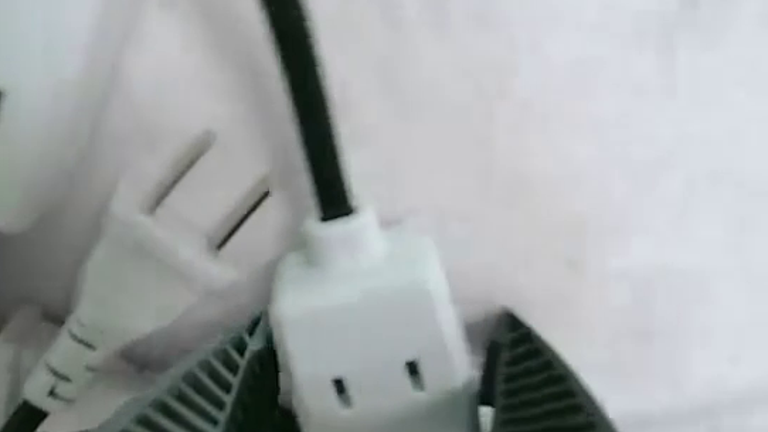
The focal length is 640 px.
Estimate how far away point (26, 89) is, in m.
0.087
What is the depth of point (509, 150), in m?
0.099
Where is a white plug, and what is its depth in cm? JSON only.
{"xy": [373, 349], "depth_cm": 10.5}
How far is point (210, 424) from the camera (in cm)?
9.8
